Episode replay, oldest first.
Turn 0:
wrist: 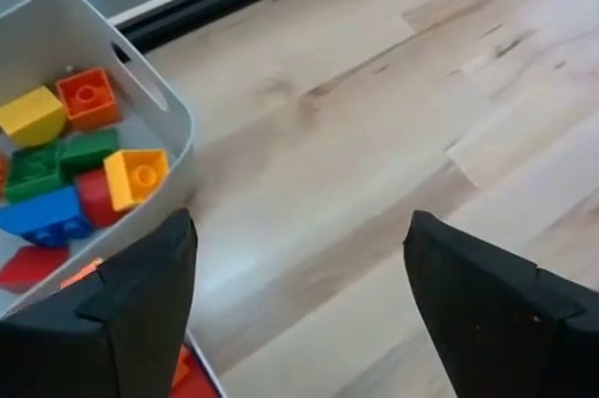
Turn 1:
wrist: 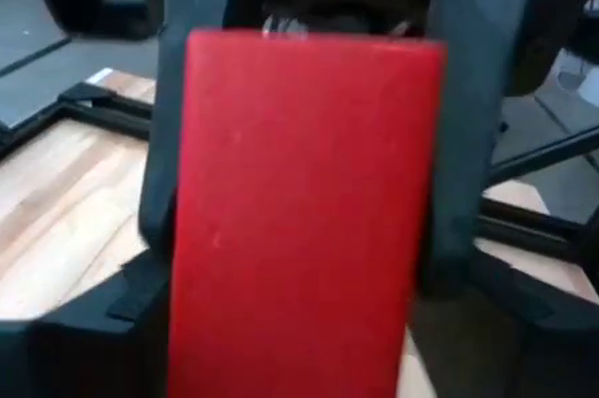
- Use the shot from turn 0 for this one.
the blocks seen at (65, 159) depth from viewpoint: 27 cm
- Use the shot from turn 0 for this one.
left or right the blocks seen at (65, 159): left
